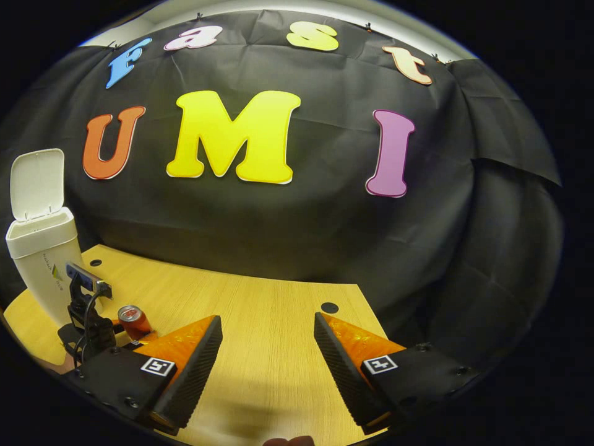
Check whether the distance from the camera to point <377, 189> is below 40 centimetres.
nope

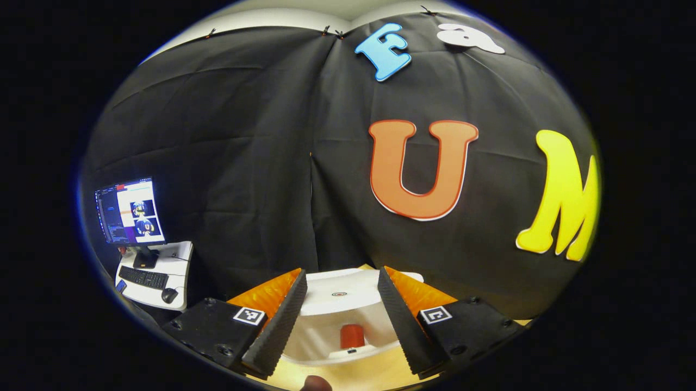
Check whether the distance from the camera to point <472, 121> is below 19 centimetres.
nope

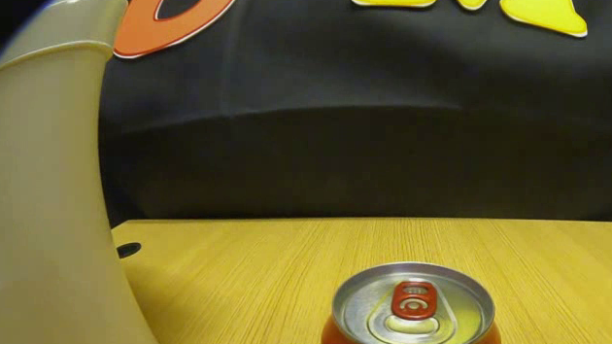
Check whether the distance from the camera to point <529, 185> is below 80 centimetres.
yep

